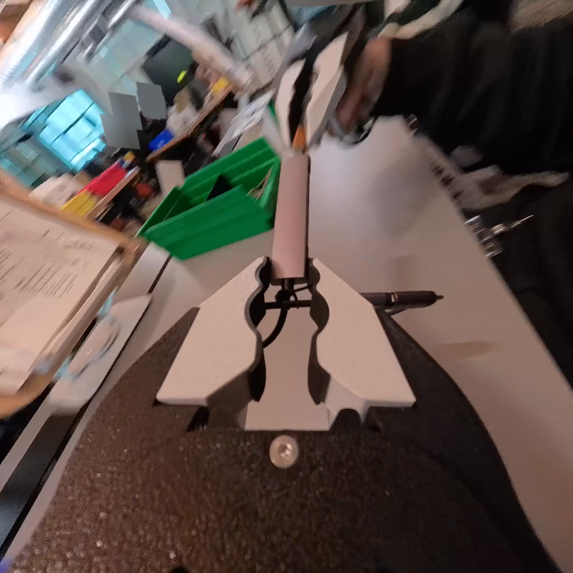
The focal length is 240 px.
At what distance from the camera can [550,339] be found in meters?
0.21

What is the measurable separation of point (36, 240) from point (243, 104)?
1.13 meters

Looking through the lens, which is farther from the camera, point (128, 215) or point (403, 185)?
point (128, 215)

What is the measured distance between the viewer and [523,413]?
160mm

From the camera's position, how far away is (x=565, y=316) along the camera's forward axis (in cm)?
20.5

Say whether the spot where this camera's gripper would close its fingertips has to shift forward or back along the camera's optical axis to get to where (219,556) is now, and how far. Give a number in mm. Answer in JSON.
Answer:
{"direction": "back", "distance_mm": 115}

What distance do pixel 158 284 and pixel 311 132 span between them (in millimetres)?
497

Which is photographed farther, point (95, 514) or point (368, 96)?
point (368, 96)

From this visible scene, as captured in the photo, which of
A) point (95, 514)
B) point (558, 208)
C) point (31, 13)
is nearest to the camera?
point (95, 514)

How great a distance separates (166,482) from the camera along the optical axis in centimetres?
4.5

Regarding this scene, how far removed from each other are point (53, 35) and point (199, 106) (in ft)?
11.83

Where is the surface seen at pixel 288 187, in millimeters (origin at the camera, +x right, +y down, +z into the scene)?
(1, -67, 163)

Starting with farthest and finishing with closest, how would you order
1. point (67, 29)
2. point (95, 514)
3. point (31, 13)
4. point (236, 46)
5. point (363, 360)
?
1. point (67, 29)
2. point (31, 13)
3. point (236, 46)
4. point (363, 360)
5. point (95, 514)

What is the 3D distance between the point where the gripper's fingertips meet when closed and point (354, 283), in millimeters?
163

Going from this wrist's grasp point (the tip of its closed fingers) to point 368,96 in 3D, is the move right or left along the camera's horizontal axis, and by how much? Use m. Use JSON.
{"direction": "right", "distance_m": 0.089}

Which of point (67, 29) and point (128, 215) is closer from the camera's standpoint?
point (128, 215)

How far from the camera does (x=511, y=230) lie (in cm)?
28.9

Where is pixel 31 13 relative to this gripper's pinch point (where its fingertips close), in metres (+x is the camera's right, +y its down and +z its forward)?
(-4.327, -4.627, 3.932)

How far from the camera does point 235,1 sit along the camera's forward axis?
15.676 ft

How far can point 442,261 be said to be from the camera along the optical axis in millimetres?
254

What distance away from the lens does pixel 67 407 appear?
42.2cm

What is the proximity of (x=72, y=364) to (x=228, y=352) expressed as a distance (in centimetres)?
61.7

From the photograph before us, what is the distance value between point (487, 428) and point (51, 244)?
0.61 m

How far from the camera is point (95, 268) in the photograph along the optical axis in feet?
1.39

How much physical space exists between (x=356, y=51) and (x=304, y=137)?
0.08 metres

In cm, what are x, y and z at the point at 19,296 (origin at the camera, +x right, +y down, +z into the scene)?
(-38.8, 1.4, 34.9)

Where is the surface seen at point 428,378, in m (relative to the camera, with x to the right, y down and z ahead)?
(0.041, 0.027, 0.069)
